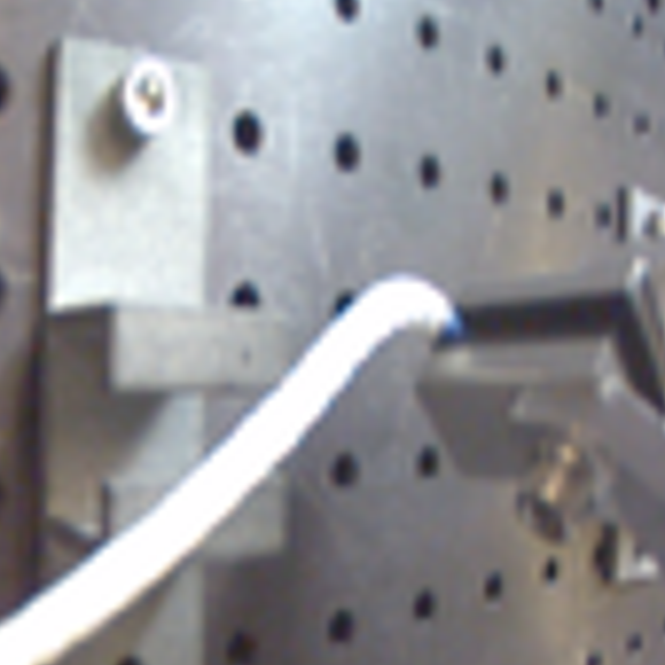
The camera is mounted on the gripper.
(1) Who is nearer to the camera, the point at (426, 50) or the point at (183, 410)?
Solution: point at (183, 410)
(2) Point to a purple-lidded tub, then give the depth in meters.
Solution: not visible
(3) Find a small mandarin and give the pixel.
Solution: not in frame
